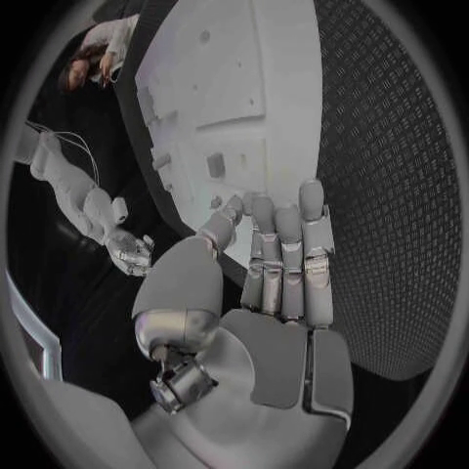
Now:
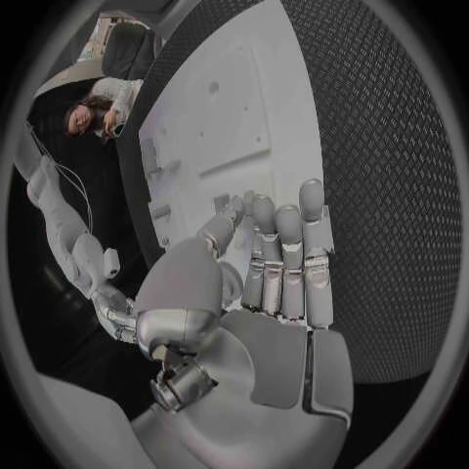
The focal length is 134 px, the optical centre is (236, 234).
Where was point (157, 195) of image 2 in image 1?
[158, 143]
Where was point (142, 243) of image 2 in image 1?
[148, 183]
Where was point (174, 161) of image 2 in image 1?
[171, 112]
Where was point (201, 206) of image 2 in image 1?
[199, 159]
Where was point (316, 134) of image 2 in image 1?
[319, 108]
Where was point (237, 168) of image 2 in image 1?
[232, 128]
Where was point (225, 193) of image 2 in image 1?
[219, 152]
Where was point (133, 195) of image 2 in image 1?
[136, 139]
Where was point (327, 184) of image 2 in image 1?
[324, 165]
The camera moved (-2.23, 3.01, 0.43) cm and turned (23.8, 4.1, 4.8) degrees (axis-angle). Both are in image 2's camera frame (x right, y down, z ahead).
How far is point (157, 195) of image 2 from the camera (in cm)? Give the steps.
In image 1: (158, 143)
Lens distortion: too large to triangulate
Depth: about 27.2 cm
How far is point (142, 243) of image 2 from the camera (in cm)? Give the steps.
In image 1: (148, 183)
Lens distortion: too large to triangulate
Depth: about 45.4 cm
